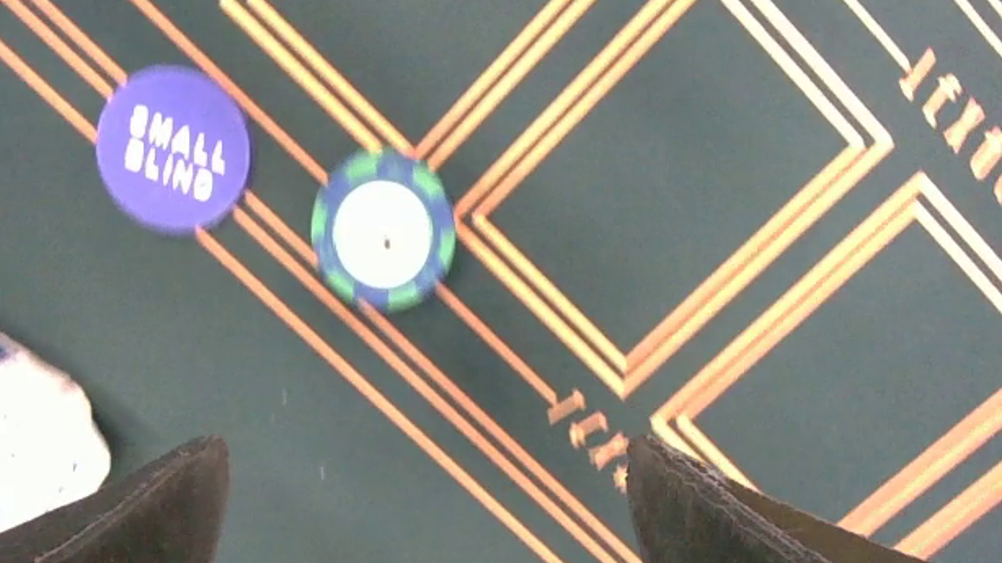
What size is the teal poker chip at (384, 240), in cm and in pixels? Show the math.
True span ≈ 4.4 cm
Edge pixels: (384, 150), (384, 310)
Apparent span = 310 - 150 = 160 px
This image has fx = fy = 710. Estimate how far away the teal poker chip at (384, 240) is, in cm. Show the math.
Distance from the camera = focal length * true span / apparent span = 710 * 4.4 / 160 = 19.5 cm
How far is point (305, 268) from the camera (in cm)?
22.1
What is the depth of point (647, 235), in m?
0.21
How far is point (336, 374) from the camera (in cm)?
22.9
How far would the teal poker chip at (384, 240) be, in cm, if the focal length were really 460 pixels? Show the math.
Distance from the camera = focal length * true span / apparent span = 460 * 4.4 / 160 = 12.7 cm
